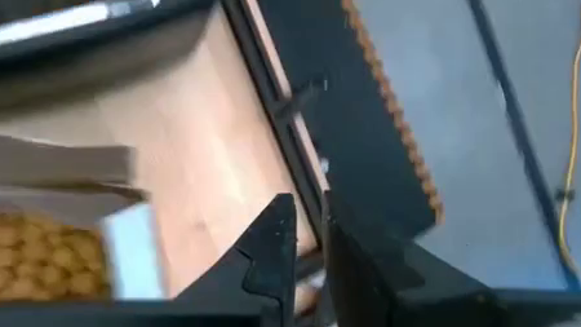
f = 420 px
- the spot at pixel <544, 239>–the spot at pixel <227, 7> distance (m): 1.83
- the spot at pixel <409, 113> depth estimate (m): 1.52
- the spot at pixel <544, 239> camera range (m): 1.81
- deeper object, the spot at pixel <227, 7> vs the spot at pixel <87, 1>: spot at pixel <227, 7>
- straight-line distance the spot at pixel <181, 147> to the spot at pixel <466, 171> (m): 1.45
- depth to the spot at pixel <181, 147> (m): 0.40
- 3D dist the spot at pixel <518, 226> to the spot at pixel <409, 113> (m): 0.68
